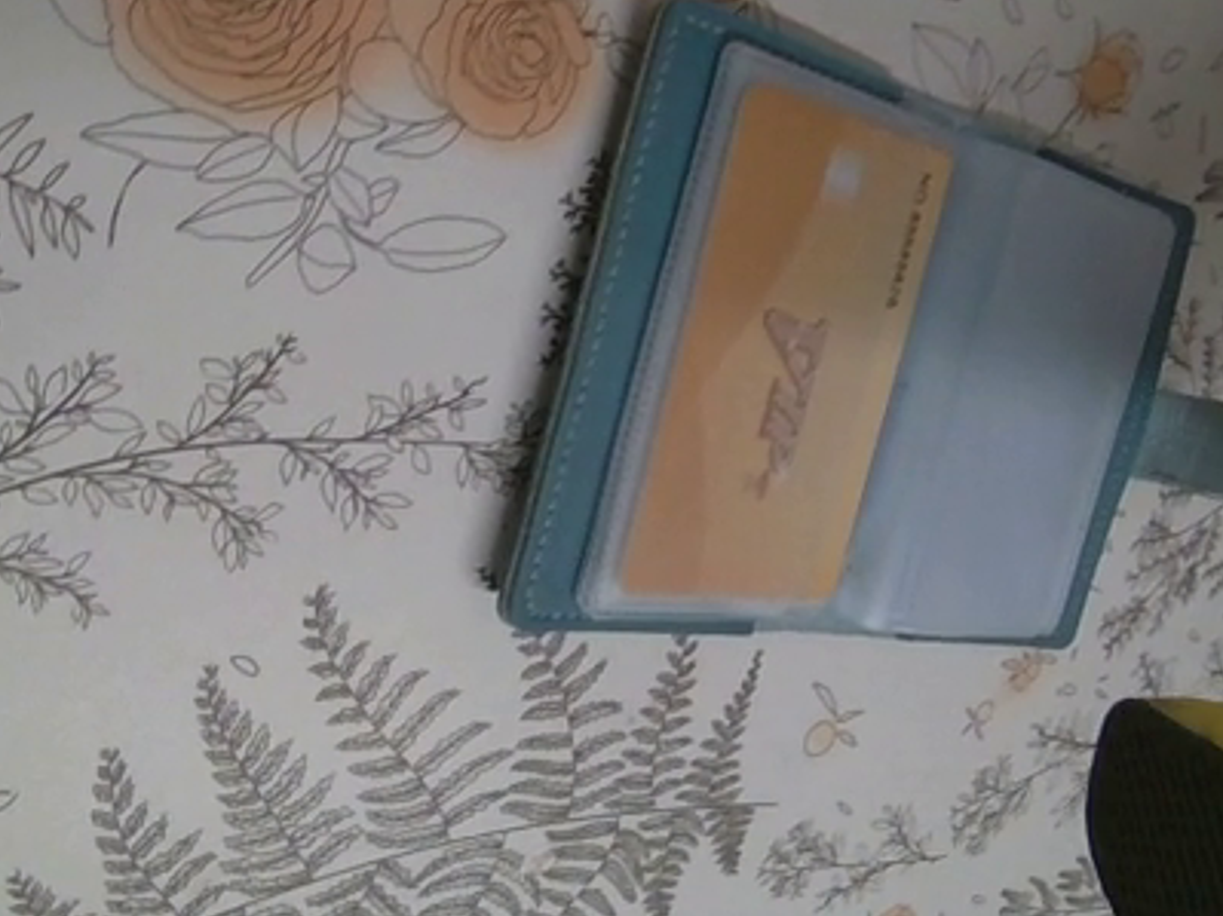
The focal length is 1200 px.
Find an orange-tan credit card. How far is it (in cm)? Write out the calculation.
Pixel: (826, 200)
Edges: (723, 596), (851, 114)
Apparent span = sqrt((851 - 723)^2 + (596 - 114)^2) = 499 px
Actual span: about 8.6 cm
Depth = focal length * actual span / apparent span = 1200 * 8.6 / 499 = 20.7 cm
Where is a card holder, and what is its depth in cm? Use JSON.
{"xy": [859, 399], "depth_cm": 21.5}
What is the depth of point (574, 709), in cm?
21.3
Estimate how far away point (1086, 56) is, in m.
0.243
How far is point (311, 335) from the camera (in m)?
0.174
